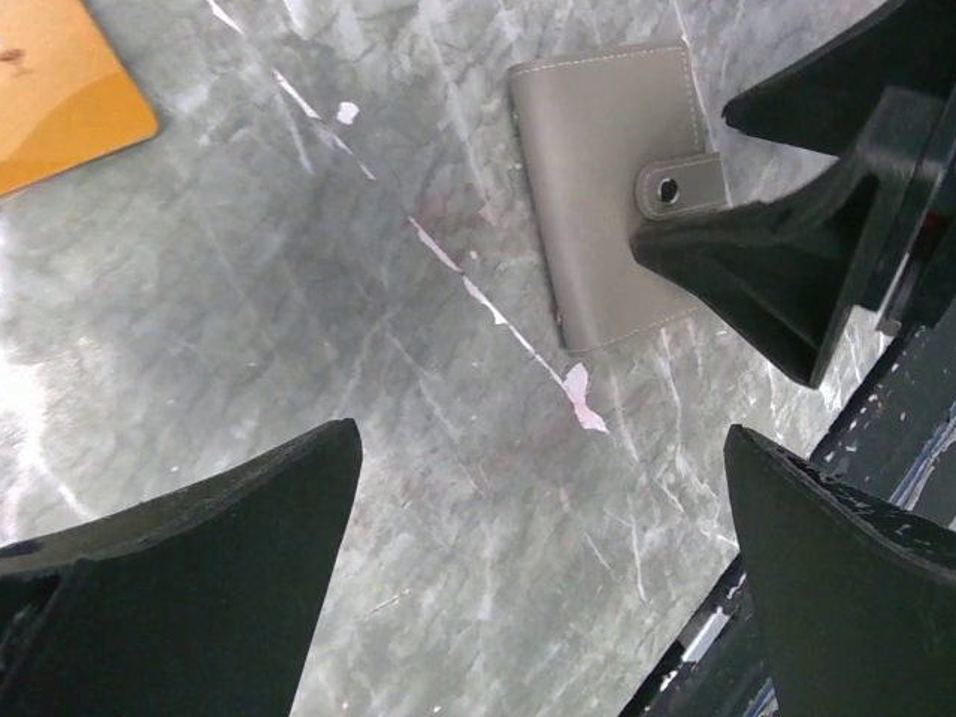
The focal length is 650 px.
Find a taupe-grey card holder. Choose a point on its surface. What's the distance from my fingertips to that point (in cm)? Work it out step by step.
Where the fingertips would meet: at (539, 438), depth: about 14.9 cm
Taupe-grey card holder: at (622, 171), depth: about 24.4 cm
Ahead = object depth - fingertip depth = 24.4 - 14.9 = 9.5 cm
Right of the fingertips: about 2.7 cm
Down from the fingertips: about -9.0 cm
Distance = sqrt(ahead^2 + right^2 + down^2) = sqrt(9.5^2 + 2.7^2 + (-9.0)^2) = 13.4 cm
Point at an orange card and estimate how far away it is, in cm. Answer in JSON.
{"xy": [42, 105], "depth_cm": 16.3}
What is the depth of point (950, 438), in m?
0.38
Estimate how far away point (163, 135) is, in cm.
18.3
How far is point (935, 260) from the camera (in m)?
0.17
